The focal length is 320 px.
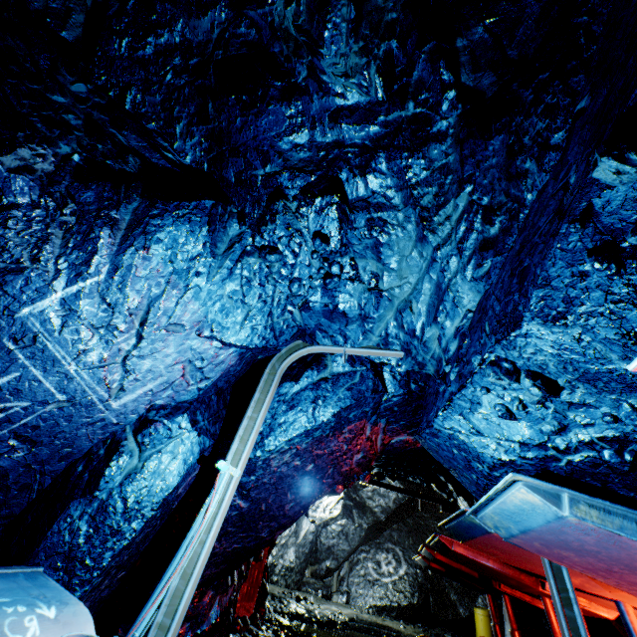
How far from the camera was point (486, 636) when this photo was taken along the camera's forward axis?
521 inches

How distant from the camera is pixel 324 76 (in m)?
2.57

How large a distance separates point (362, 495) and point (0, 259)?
19.4 metres

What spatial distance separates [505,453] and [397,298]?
181 centimetres

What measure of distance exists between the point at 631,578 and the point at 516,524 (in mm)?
941

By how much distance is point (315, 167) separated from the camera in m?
3.06

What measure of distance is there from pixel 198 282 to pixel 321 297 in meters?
1.40

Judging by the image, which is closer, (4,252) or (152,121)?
(4,252)

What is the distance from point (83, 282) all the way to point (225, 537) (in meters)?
3.65

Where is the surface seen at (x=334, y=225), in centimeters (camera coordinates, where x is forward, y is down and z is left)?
(324, -95, -17)

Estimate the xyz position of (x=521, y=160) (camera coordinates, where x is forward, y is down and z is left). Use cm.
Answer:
(232, -115, -148)

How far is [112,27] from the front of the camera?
2564 millimetres

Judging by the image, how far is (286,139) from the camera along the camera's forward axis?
2.96 meters

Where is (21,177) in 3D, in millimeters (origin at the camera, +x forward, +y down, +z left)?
(2283, -1010, 2130)

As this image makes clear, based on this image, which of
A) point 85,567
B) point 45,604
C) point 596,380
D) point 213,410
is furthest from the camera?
point 213,410

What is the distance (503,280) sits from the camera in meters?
2.39

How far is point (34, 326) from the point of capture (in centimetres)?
259

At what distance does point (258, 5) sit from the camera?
8.06 ft

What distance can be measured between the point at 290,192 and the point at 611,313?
2.68 metres

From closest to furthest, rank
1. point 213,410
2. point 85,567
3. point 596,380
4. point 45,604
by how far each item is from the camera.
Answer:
point 596,380 → point 45,604 → point 85,567 → point 213,410

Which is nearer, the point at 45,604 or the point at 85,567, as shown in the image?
the point at 45,604

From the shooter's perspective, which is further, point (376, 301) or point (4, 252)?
point (376, 301)

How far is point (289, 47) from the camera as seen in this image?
258 centimetres
